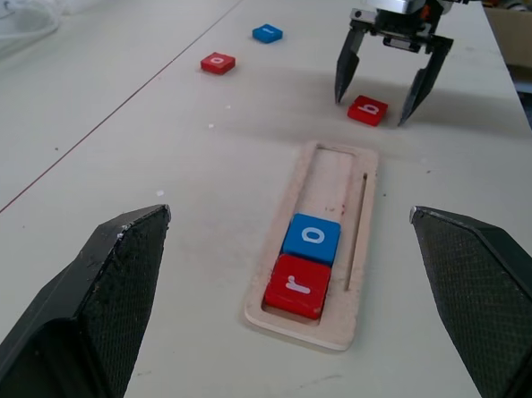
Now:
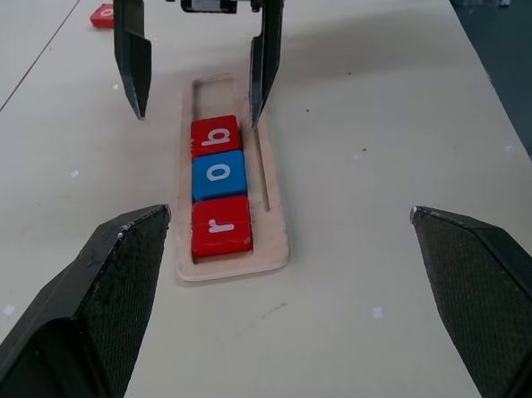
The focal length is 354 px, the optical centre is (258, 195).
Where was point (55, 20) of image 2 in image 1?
[169, 55]
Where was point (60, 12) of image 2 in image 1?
[174, 49]
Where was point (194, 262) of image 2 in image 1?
[262, 307]
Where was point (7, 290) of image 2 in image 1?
hidden
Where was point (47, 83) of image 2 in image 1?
[152, 107]
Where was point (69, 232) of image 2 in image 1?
hidden
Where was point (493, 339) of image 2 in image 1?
on the gripper
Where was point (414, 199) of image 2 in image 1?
hidden
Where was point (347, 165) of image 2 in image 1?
hidden
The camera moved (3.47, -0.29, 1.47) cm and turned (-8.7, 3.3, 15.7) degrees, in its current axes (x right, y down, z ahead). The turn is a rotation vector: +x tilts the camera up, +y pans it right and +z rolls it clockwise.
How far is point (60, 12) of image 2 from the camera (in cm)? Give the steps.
Same point in image 1: (174, 49)
Lens distortion: too large to triangulate
Estimated depth ≈ 36.3 cm
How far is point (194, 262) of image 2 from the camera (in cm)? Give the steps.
Same point in image 1: (262, 307)
Lens distortion: small
Without the rotation = (262, 307) rotated by (8.7, -3.3, -15.7) degrees = (264, 248)
Shift in x = 264 - 194 = 70 px
Pixels from centre = 264 - 258 = 6 px
Depth = (focal length · move right - pixels from centre · move ahead) / shift = (354 · 3.47 - 6 · 1.47) / 70 = (1228.38 - 8.82) / 70 = 1219.56 / 70 = 17.4 cm
